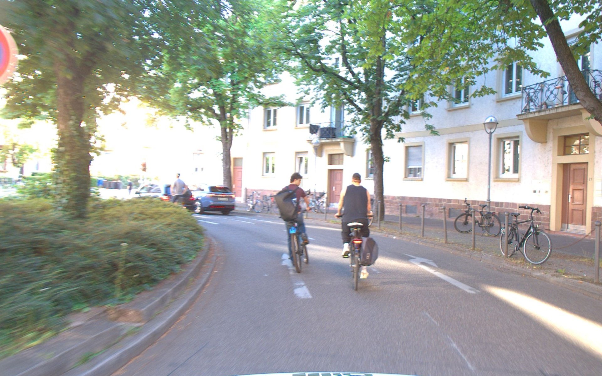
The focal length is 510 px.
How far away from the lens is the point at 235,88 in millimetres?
30928

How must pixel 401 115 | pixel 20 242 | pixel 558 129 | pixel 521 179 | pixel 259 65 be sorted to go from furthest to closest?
pixel 401 115, pixel 521 179, pixel 558 129, pixel 259 65, pixel 20 242

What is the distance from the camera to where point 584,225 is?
16.4 m

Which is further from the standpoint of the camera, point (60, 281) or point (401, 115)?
point (401, 115)

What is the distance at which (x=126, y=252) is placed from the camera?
5867 mm

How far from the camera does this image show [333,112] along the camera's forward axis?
1205 inches

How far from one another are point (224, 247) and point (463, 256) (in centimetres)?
583

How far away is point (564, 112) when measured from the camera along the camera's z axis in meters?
16.2

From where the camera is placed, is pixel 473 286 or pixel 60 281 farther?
pixel 473 286

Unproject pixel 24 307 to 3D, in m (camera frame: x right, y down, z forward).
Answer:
(-2.36, 0.98, 4.25)

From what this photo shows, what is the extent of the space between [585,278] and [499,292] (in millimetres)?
2311

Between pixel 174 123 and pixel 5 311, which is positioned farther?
pixel 174 123

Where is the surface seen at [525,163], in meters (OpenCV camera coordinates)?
(8.14, -0.78, 18.81)

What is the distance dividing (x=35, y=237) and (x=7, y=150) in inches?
2295

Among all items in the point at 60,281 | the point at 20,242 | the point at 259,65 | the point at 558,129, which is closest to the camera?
the point at 60,281

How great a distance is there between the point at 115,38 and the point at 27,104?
14.8 feet

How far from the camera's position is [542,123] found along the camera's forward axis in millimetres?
17698

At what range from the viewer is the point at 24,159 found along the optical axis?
55.4 meters

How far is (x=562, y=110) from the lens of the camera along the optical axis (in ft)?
51.9

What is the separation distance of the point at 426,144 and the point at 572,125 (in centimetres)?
817

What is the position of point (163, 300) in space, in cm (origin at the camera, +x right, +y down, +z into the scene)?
(-162, 125, 576)

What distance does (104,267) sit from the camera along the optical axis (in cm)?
556

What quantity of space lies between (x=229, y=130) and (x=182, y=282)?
25.2 m
